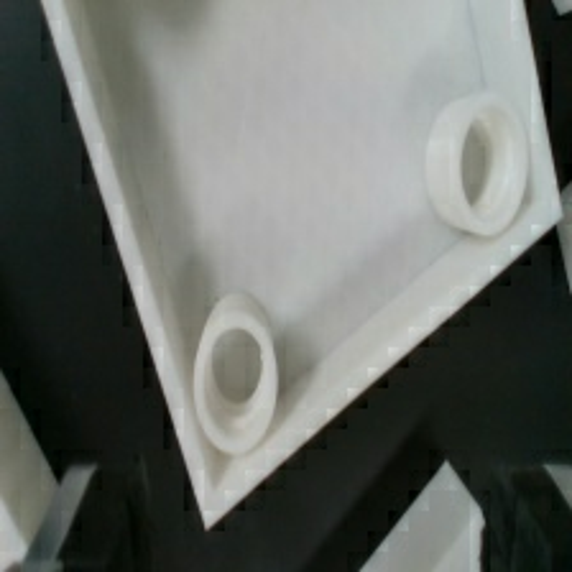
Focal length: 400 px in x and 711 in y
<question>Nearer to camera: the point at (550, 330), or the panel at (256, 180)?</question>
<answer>The panel at (256, 180)</answer>
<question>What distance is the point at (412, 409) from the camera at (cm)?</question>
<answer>19.8 cm</answer>
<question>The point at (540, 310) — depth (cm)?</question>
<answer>20.3 cm</answer>
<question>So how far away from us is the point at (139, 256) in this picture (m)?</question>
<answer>0.148 m</answer>
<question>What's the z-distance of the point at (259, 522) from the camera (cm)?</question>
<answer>19.2 cm</answer>
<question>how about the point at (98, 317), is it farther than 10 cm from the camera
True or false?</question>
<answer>True</answer>
